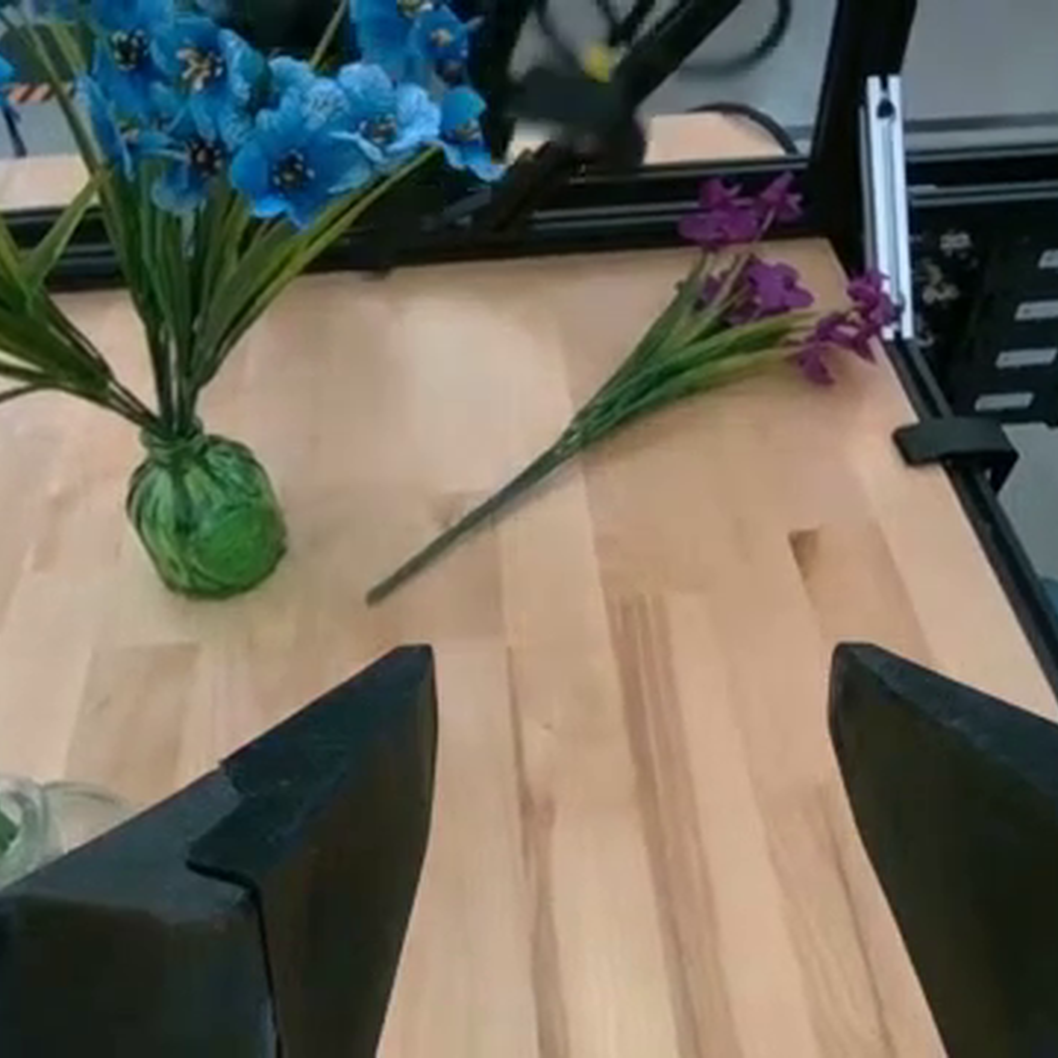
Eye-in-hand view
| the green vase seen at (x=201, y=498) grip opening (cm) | 6.3 |
